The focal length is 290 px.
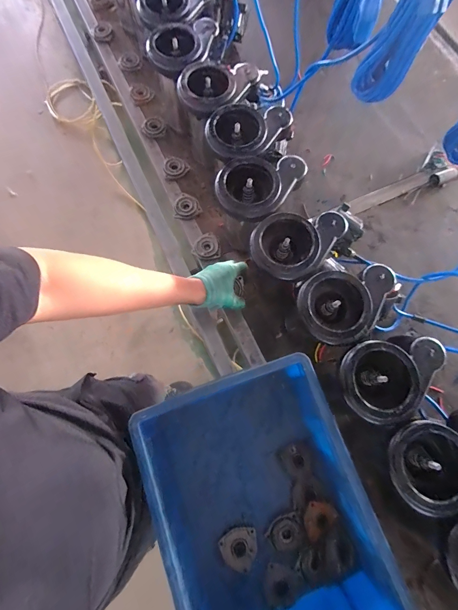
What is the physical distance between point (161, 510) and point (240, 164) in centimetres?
57.0

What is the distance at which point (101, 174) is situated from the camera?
1758 millimetres

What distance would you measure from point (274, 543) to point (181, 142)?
90.7 cm

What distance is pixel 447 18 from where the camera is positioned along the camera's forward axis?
88.2cm

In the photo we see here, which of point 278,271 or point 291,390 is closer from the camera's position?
point 278,271

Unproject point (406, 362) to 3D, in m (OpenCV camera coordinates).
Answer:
(0.262, 0.085, 0.422)

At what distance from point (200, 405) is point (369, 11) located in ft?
1.89

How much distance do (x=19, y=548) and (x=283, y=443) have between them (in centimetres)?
42.0

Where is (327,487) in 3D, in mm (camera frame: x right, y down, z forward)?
(172, 319, 500)

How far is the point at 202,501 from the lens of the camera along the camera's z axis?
20.14 inches

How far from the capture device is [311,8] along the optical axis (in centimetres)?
108.7

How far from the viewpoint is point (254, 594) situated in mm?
470

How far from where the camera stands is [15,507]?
0.23 m

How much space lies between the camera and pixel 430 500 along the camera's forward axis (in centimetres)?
37.5

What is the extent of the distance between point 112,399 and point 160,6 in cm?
85.0

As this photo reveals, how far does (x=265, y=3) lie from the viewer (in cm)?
91.1

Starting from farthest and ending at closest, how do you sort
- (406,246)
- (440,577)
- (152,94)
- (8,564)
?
(152,94)
(406,246)
(440,577)
(8,564)

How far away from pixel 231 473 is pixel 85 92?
84.53 inches

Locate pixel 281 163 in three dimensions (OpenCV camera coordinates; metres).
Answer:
(0.094, -0.254, 0.515)

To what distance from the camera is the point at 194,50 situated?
57.9cm

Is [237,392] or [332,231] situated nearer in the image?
[332,231]

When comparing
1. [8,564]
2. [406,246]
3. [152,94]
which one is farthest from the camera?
[152,94]

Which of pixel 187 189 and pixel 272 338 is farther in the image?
pixel 187 189
